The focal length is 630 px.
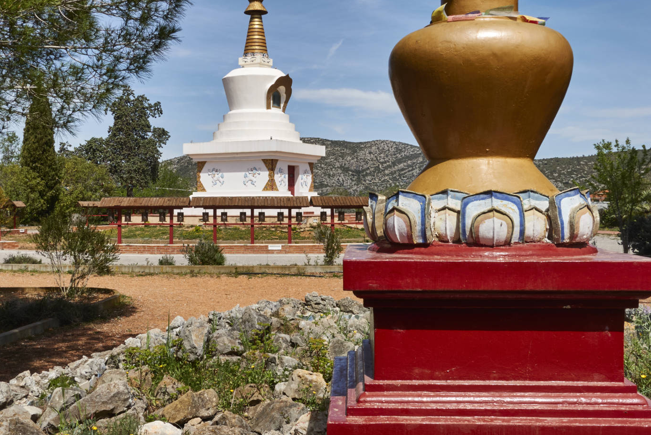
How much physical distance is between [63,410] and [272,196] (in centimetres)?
2159

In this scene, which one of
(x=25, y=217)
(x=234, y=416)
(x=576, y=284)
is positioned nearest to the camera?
(x=576, y=284)

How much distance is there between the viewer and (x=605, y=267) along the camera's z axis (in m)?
2.88

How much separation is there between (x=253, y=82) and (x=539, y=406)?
2724cm

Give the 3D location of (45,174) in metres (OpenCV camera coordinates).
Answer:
(-14.02, -2.15, 30.98)

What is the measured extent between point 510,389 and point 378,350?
2.10ft

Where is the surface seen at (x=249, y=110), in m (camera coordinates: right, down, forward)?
(-3.53, -4.92, 29.09)

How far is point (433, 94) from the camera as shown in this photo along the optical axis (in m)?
3.34

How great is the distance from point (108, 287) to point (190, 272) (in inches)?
103

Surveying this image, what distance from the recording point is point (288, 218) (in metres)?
21.7

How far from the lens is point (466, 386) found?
3.04 metres

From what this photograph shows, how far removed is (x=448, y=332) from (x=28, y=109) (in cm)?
521

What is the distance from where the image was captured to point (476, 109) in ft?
10.9

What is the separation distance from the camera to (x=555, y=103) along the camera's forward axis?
3482 millimetres

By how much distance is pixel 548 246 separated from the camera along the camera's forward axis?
3059 mm

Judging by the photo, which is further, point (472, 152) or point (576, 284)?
point (472, 152)

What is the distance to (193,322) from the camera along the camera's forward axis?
6.97 meters

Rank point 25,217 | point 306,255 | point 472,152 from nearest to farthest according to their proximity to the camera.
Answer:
point 472,152 → point 306,255 → point 25,217

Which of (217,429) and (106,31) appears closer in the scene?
(217,429)

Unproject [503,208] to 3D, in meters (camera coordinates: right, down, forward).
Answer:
(0.83, -0.04, 3.02)

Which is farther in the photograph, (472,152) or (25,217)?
(25,217)

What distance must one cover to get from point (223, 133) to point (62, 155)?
20.6 meters

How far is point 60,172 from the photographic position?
31.9 meters
